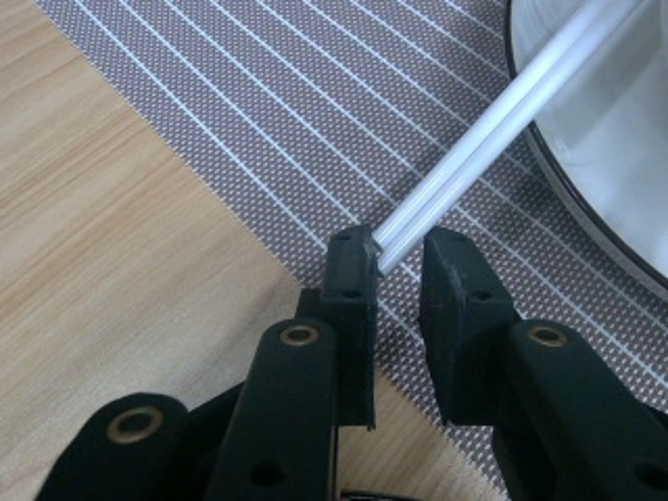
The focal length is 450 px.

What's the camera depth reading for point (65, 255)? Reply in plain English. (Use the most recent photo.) The estimated depth of point (65, 255) from the camera is 0.142 metres.
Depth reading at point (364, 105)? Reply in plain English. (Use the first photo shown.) From the lens, point (364, 105) is about 0.154 metres away.
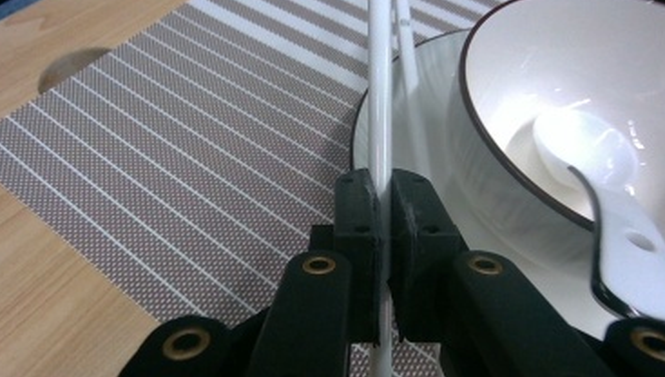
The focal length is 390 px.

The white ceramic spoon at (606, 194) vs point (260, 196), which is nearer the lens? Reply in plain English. Comparing the white ceramic spoon at (606, 194) and point (260, 196), the smaller distance from the camera belongs to the white ceramic spoon at (606, 194).
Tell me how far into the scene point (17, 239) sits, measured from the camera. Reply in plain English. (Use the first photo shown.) The z-distance from the camera to point (17, 239) is 0.145 metres.
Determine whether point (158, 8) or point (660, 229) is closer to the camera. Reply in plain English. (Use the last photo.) Between point (158, 8) and point (660, 229), the lens is nearest to point (660, 229).
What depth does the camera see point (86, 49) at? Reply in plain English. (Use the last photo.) Point (86, 49) has a depth from the camera of 0.241 metres.
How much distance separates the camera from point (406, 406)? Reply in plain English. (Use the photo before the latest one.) The estimated depth of point (406, 406) from the camera is 0.117 metres.
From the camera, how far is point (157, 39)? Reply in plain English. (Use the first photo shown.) By my estimate, point (157, 39) is 0.173 metres from the camera.
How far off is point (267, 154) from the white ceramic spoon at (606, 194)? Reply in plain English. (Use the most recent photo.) The segment joining the white ceramic spoon at (606, 194) and point (267, 154) has a length of 0.144 metres.
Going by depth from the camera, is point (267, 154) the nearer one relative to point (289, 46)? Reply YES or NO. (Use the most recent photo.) YES
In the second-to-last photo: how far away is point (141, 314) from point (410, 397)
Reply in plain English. The 3D distance between point (410, 397) and point (141, 314) comes to 0.080 metres.
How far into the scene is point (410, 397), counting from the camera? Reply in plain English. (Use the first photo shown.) Point (410, 397) sits 0.118 metres from the camera.
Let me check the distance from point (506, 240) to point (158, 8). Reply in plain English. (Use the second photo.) Point (158, 8) lies at a distance from point (506, 240) of about 0.258 metres.
